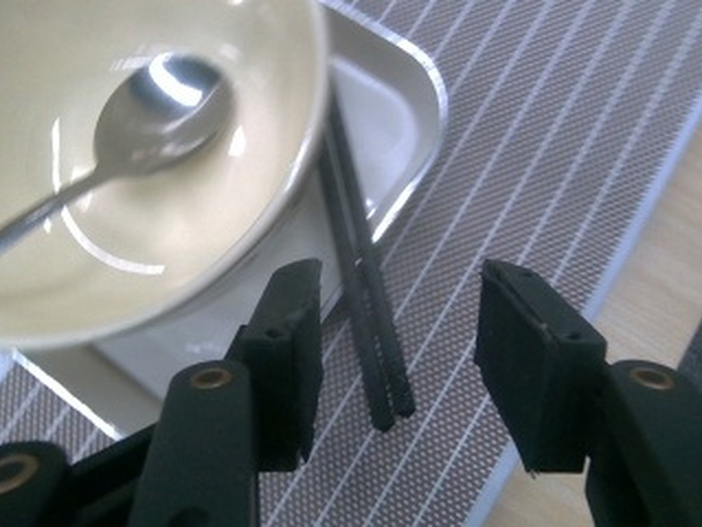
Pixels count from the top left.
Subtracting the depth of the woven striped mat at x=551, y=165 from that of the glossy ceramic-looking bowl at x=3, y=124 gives -24 millimetres.
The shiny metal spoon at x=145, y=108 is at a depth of 148 millimetres.
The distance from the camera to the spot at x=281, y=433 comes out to 76 millimetres.
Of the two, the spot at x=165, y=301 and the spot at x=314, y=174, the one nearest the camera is the spot at x=165, y=301.
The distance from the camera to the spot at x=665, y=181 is 168 millimetres.
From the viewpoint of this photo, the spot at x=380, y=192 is 168 millimetres away.
